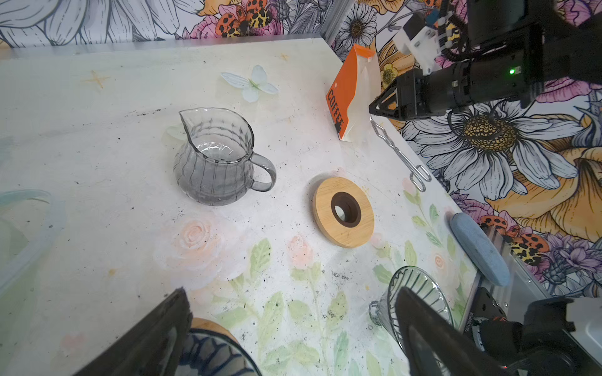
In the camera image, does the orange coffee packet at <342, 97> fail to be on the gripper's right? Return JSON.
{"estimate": "no"}
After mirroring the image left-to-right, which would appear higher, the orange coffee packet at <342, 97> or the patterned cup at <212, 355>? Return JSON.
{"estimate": "the orange coffee packet"}
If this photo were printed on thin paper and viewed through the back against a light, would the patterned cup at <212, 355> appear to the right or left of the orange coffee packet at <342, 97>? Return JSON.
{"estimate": "right"}
